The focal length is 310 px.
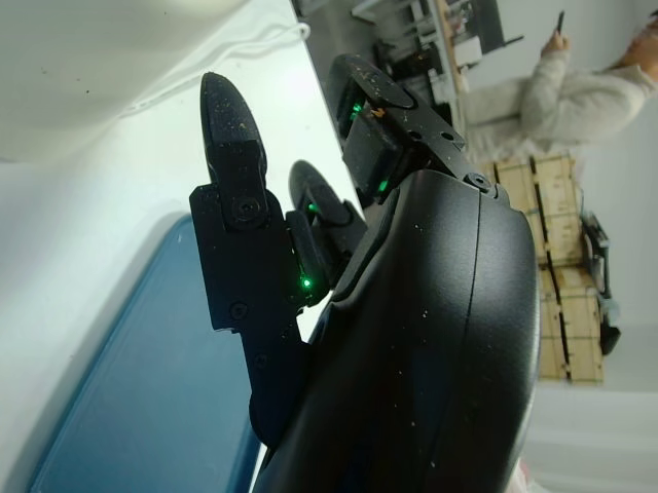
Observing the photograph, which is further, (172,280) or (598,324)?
(598,324)

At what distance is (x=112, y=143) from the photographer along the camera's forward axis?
226 mm

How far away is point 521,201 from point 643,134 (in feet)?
3.693

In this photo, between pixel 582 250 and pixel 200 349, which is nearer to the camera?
pixel 200 349

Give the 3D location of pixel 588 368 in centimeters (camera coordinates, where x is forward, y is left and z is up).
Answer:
(327.4, -293.1, -137.4)

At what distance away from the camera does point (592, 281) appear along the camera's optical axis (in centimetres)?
307.2

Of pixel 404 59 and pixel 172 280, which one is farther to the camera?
pixel 404 59

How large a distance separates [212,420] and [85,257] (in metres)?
0.157

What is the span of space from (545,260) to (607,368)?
1356 millimetres

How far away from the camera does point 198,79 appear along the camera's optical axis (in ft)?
1.001

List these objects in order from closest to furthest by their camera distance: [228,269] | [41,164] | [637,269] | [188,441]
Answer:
1. [228,269]
2. [41,164]
3. [188,441]
4. [637,269]

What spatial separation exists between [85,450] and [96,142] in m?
0.197

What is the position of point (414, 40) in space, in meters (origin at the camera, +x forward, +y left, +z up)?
(3.405, -1.078, 2.224)

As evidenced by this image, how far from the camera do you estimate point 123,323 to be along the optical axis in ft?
0.677

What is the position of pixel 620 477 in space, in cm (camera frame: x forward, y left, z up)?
(283.1, -296.9, -231.4)

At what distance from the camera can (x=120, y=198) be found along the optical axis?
0.225 meters

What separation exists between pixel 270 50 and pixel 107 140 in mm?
278

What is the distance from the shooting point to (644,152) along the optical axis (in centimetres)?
272.4

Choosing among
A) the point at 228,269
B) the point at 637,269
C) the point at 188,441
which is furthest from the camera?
the point at 637,269

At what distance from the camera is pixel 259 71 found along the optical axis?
0.387 m

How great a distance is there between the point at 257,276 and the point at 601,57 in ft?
14.456

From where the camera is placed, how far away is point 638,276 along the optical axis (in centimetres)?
301.5

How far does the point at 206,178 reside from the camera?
29.6cm
